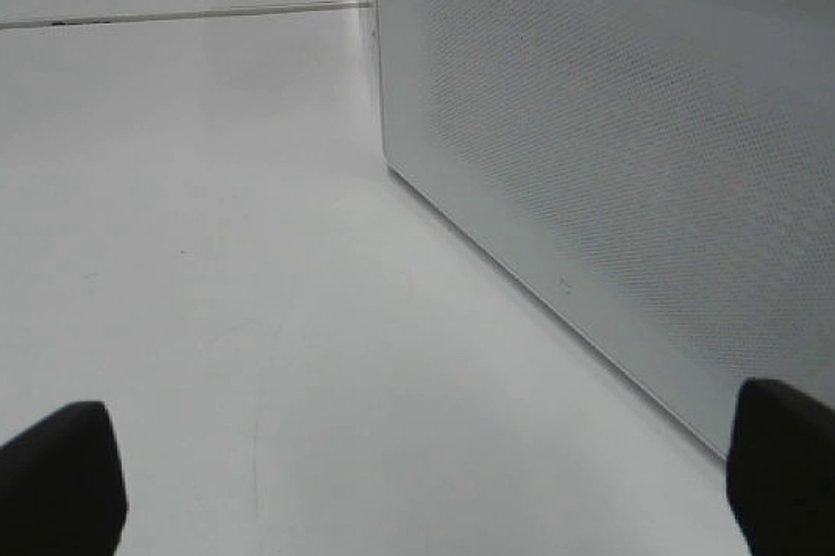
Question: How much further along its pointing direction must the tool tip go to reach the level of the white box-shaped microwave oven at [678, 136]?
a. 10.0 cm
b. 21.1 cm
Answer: b. 21.1 cm

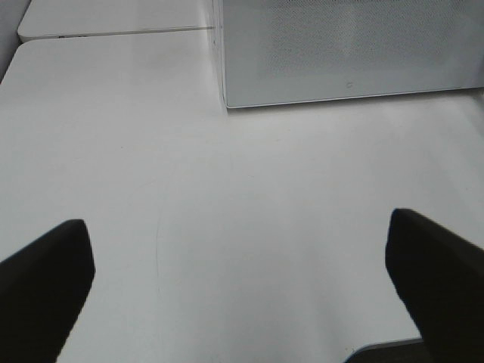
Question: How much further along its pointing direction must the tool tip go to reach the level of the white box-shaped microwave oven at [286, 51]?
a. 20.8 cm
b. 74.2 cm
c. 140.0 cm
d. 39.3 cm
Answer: d. 39.3 cm

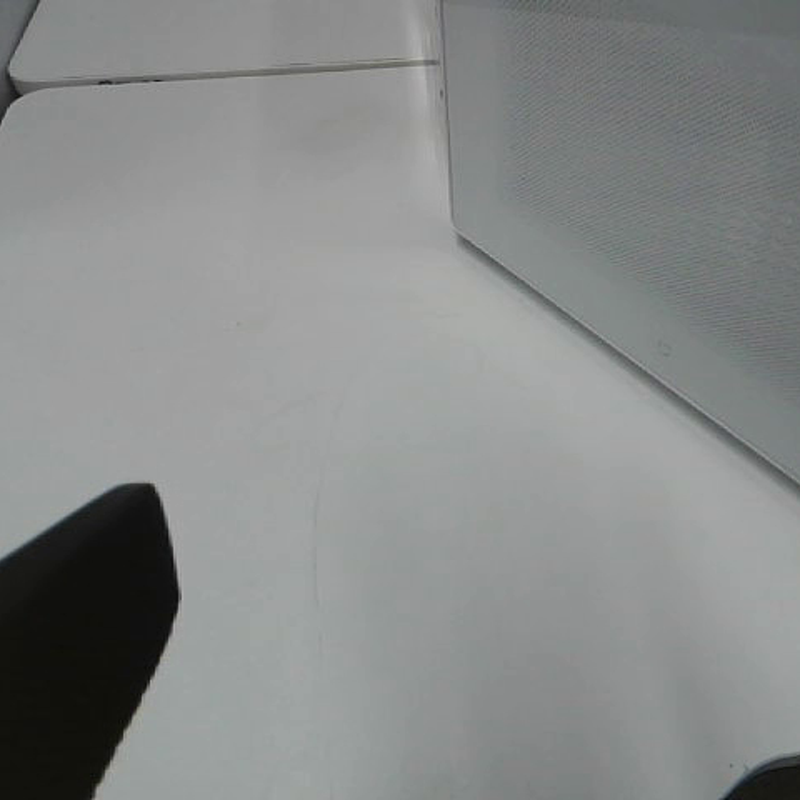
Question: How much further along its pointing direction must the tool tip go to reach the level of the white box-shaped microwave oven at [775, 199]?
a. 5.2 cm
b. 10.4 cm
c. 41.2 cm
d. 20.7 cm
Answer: d. 20.7 cm

